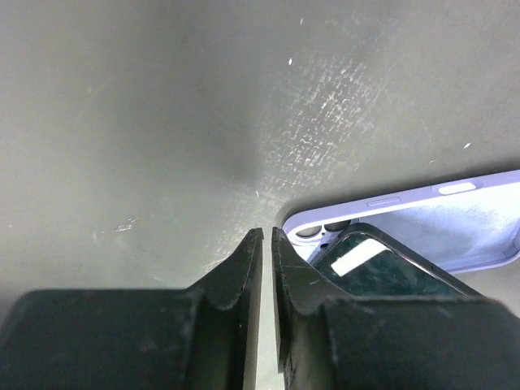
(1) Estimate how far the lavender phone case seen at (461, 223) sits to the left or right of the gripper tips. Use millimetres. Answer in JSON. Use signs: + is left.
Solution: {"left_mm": -123}
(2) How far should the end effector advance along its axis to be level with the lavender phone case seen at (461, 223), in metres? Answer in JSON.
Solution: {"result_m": 0.034}
